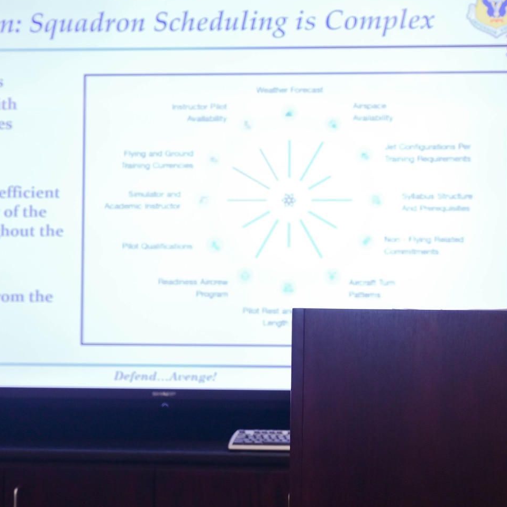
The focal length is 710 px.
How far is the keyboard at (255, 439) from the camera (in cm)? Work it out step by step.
Edges: (229, 440), (290, 440)
Real size ~ 19.4 cm
Apparent size = 290 - 229 = 61 px
Depth = focal length * real size / apparent size = 710 * 19.4 / 61 = 225.8 cm
